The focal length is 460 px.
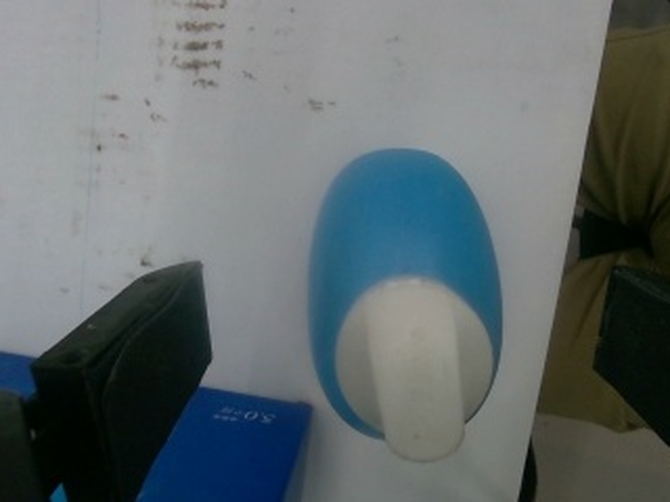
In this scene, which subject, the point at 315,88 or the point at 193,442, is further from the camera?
the point at 315,88

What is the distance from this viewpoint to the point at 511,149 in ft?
0.88

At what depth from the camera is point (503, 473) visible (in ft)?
0.94

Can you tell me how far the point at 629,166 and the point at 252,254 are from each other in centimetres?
33.6

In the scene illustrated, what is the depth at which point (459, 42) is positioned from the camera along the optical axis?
10.40 inches

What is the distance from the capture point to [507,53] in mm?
262

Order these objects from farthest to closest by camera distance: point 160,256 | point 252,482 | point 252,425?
point 160,256
point 252,425
point 252,482

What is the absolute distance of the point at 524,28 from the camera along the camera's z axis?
0.26m

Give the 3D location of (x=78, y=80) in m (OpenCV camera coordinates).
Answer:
(-0.157, -0.105, 0.286)

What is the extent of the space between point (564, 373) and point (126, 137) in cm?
39.7

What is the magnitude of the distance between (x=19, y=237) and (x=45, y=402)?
0.29 meters

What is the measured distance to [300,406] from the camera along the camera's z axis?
11.31 inches

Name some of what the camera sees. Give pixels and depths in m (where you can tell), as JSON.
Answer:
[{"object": "bottle", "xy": [405, 239]}, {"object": "white cap", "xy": [415, 377], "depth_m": 0.085}]

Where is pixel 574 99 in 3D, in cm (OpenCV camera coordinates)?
(14.3, -9.0, 26.2)

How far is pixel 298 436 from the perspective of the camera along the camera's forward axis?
0.26m

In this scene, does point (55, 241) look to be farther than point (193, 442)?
Yes

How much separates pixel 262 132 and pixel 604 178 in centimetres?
31.7

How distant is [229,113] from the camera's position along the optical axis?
28.0cm
